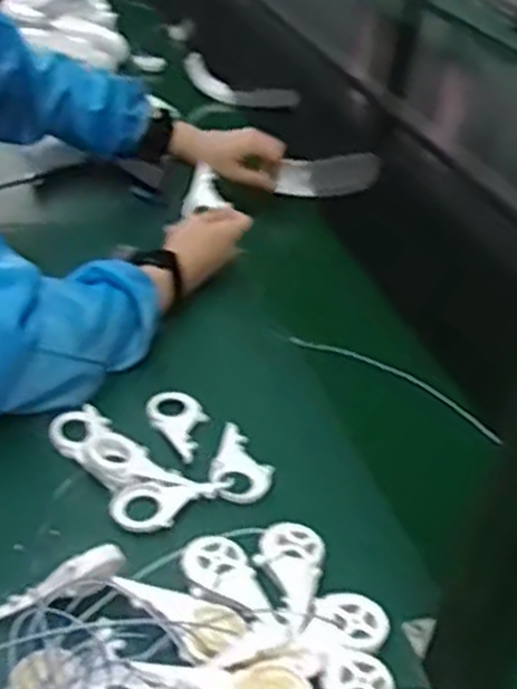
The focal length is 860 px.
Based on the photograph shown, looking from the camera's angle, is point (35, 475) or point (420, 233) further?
point (420, 233)

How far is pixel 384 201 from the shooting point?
163.3 cm

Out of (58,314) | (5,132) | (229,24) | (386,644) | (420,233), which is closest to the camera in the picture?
(386,644)

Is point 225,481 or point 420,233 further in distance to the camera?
point 420,233

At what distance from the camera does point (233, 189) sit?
112.6 cm

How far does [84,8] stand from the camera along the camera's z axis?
5.695 ft

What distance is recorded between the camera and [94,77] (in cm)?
107.4

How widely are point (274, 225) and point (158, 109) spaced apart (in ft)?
0.695

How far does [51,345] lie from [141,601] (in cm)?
24.8

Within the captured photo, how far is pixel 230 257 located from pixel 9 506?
40.8cm

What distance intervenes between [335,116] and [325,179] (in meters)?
1.335

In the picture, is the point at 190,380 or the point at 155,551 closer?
the point at 155,551

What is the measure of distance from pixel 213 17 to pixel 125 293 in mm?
1770

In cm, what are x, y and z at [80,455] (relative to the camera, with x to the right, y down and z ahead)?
(-14.2, 8.8, 67.8)

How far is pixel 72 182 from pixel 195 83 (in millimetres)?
496

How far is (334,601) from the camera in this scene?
579mm

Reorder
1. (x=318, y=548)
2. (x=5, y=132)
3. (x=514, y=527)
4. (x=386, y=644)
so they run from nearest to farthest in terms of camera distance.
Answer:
1. (x=514, y=527)
2. (x=386, y=644)
3. (x=318, y=548)
4. (x=5, y=132)

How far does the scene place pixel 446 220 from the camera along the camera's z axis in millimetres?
1676

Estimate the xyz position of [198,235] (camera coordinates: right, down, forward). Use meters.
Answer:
(-0.066, -0.117, 0.932)

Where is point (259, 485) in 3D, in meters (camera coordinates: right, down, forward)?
(0.001, 0.113, 0.686)

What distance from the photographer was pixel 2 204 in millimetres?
1068

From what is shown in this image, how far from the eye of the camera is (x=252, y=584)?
58.9 cm

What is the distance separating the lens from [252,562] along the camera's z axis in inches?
23.84
